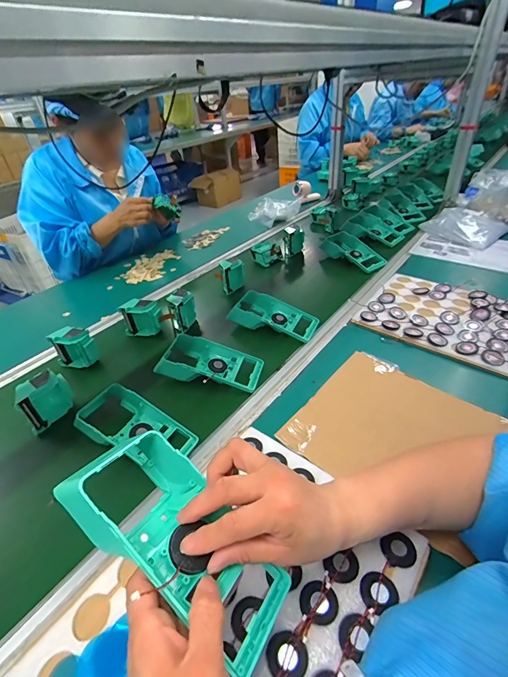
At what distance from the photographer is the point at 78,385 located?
675 millimetres

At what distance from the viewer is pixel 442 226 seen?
110.2 cm

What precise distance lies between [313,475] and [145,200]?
35.62 inches

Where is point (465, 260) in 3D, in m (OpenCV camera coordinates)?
(0.603, -0.223, 0.971)

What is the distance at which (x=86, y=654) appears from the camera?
11.53 inches

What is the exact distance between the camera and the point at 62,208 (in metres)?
0.992

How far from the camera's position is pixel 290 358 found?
67.3 centimetres

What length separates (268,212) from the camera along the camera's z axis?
1.308 meters

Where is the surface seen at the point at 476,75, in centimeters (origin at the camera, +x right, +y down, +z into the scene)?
(67.4, -79.9, 103.2)

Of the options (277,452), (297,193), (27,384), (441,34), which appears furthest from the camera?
(297,193)

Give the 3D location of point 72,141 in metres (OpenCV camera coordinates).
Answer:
(-0.527, -0.572, 0.986)

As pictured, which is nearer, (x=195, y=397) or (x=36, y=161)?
(x=195, y=397)

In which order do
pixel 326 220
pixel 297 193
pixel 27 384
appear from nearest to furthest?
pixel 27 384 < pixel 326 220 < pixel 297 193

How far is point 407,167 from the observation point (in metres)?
1.868

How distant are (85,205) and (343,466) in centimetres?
103.4

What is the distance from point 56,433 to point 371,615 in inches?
20.63

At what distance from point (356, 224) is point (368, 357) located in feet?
2.168

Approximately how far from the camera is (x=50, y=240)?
100.6 cm

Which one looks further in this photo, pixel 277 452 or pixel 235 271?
pixel 235 271

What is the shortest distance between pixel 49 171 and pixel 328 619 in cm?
118.4

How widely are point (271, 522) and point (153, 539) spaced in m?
0.101

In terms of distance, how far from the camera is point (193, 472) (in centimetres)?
29.6

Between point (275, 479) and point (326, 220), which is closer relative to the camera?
point (275, 479)
